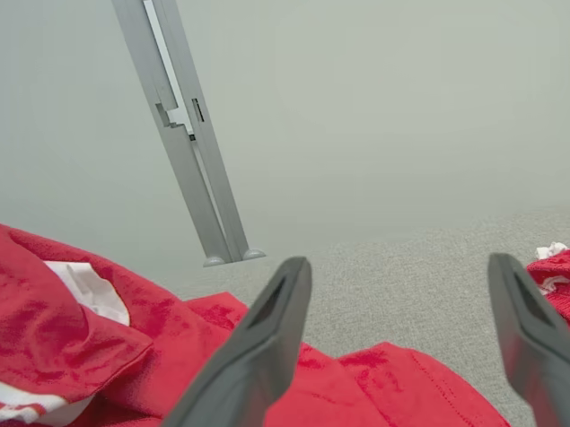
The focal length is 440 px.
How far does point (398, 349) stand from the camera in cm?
26.2

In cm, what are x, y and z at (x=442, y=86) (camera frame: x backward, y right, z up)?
(-67.0, 24.4, 20.0)

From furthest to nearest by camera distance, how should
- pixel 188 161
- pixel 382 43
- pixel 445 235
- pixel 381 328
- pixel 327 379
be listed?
pixel 188 161 → pixel 382 43 → pixel 445 235 → pixel 381 328 → pixel 327 379

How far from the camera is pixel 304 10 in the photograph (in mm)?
651

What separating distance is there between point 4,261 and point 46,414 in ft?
0.265

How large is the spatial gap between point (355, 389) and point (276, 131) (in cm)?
53.7

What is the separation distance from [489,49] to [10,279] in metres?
0.658

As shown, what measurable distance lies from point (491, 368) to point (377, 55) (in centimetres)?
53.0

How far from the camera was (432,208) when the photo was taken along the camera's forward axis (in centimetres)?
74.8

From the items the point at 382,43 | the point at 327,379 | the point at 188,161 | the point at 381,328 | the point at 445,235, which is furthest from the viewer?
the point at 188,161

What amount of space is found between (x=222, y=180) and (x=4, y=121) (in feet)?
1.057

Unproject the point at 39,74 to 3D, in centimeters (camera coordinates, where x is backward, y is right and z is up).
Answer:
(-72.2, -34.5, 19.9)

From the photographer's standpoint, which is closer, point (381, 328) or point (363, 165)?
point (381, 328)

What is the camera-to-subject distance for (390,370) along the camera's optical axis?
253 mm

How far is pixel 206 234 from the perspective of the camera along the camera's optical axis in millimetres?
803

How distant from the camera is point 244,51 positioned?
68.2 cm

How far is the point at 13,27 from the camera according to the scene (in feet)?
2.297

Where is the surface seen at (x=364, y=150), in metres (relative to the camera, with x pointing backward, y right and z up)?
(-0.719, 0.130, 0.103)

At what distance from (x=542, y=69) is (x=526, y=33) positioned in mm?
63

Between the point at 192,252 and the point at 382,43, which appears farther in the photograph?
the point at 192,252

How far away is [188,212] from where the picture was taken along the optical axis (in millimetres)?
789

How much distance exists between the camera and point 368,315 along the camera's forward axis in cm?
33.1

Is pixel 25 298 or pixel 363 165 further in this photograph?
pixel 363 165
